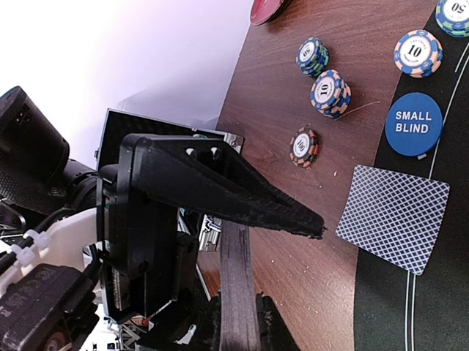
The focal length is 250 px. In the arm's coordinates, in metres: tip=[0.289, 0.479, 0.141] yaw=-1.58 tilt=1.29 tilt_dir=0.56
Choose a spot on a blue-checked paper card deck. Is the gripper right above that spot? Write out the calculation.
Blue-checked paper card deck: at (391, 219)
Spot straight below the gripper: (242, 306)
Error right in the picture ≈ 0.012 m
Error up in the picture ≈ 0.049 m
Picture right, in the arm's axes = (cos(yaw), sin(yaw)) = (cos(-1.58), sin(-1.58)) = (-0.009, -1.000)
Picture up, in the arm's axes = (-sin(yaw), cos(yaw)) = (1.000, -0.009)
Move = error right × picture right + error up × picture up = 0.012 × (-0.009, -1.000) + 0.049 × (1.000, -0.009) = (0.049, -0.012) m
Target = tip + move = (0.289, 0.479) + (0.049, -0.012) = (0.338, 0.467) m
Distance to move = √(0.049² + (-0.012)²) = 0.050 m
Lined up (within 0.02 m)? 0.050 ≥ 0.02, so no
